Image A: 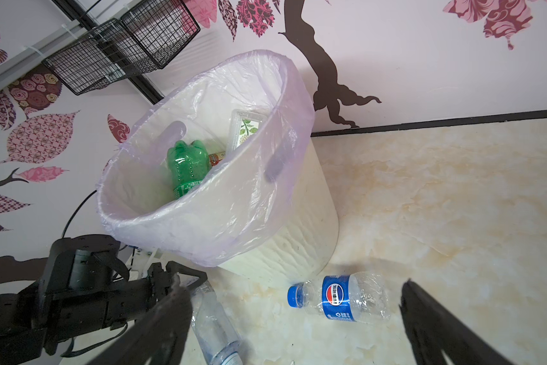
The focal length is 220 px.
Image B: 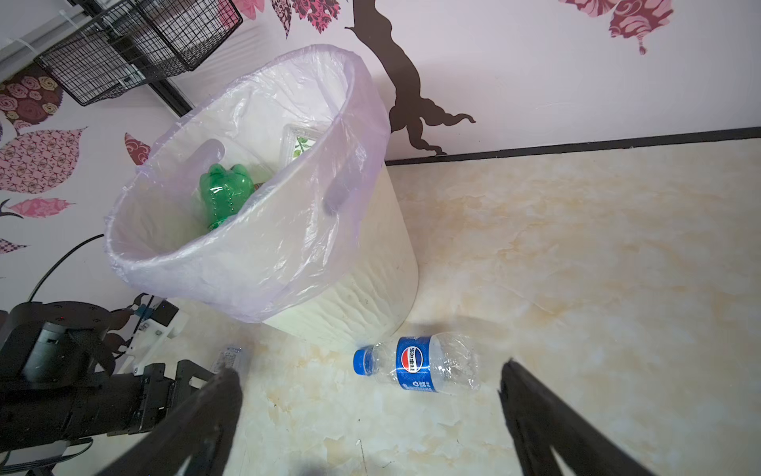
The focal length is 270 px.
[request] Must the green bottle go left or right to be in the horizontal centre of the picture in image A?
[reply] right
